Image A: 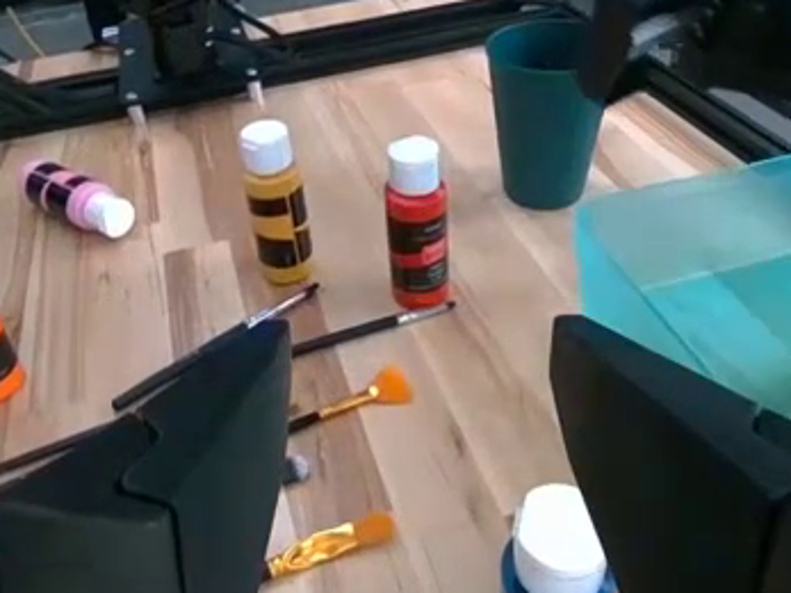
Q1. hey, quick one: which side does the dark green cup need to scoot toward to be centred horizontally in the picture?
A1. left

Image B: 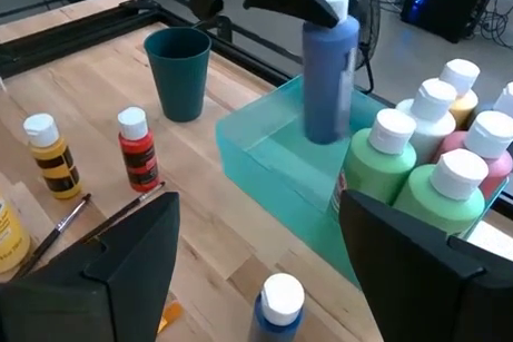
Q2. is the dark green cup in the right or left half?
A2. left

